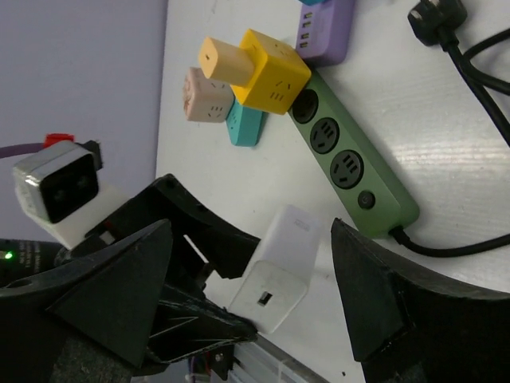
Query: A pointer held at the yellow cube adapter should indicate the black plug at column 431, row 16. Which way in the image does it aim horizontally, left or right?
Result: right
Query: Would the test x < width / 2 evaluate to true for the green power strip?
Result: no
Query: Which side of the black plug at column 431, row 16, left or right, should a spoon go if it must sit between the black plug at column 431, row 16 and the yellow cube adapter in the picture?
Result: left
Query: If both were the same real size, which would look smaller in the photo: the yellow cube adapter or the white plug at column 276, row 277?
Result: the yellow cube adapter
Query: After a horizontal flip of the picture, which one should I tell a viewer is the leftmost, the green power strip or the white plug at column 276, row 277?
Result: the green power strip
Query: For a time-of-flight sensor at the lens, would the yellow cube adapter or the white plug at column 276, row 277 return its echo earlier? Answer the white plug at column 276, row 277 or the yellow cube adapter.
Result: the white plug
